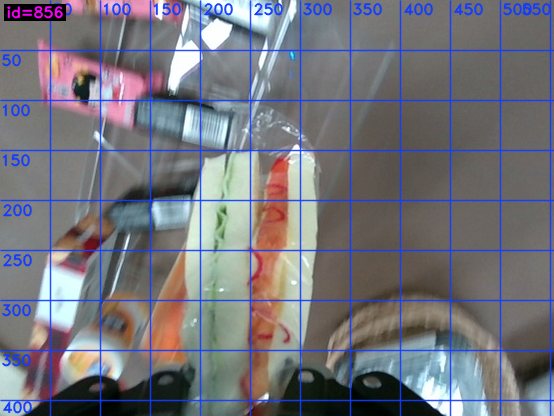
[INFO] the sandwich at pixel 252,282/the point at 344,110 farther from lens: the point at 344,110
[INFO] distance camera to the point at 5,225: 49.7 cm
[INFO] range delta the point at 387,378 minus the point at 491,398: -35.1 cm
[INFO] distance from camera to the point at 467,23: 37.2 cm
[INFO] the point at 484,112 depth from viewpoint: 40.1 cm
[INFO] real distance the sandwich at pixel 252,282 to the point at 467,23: 36.7 cm
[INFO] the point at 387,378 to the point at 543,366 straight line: 55.0 cm
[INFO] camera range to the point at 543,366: 51.6 cm
